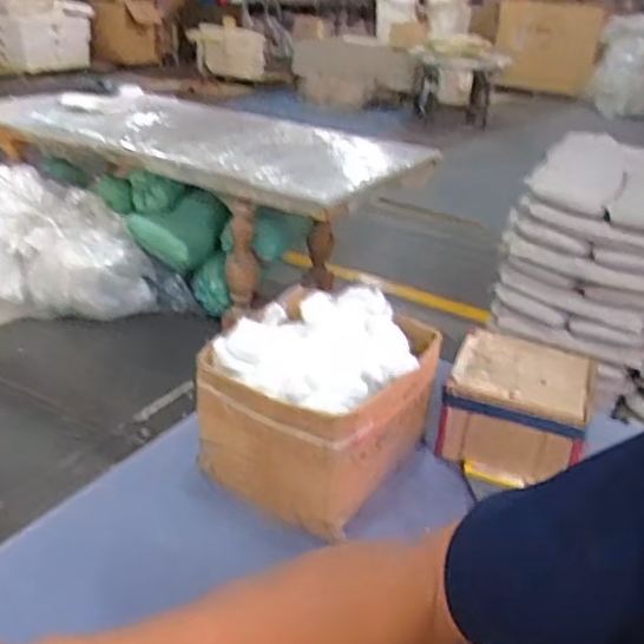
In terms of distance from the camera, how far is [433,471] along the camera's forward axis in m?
1.061

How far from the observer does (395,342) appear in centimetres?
95.5

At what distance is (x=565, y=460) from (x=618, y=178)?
51.44 inches

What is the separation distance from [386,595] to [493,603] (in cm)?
6.2

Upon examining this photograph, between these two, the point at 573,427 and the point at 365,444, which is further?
the point at 573,427

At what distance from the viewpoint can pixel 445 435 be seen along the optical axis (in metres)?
1.085

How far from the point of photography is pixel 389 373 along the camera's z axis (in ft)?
2.995

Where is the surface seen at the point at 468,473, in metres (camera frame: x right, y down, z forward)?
(0.229, 0.236, 1.071)

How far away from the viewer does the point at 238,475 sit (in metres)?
0.952

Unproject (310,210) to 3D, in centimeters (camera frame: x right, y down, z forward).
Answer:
(-4.1, -41.0, 252.8)

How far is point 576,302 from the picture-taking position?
1.818 m

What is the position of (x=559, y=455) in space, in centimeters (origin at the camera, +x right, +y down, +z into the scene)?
(36.2, 20.4, 104.6)

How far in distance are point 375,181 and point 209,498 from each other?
6.017 feet

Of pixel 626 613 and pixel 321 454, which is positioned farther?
pixel 321 454

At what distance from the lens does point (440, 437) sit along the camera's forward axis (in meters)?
1.098

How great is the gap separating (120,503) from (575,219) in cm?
132.1

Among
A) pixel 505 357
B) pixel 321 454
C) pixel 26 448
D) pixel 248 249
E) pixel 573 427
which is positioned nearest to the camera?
pixel 321 454

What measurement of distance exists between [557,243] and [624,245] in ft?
0.526

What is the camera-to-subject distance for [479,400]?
1036 mm

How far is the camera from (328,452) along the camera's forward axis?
86.3 centimetres

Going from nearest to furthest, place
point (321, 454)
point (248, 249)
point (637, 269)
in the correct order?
point (321, 454)
point (637, 269)
point (248, 249)

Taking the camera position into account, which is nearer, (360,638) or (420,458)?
(360,638)
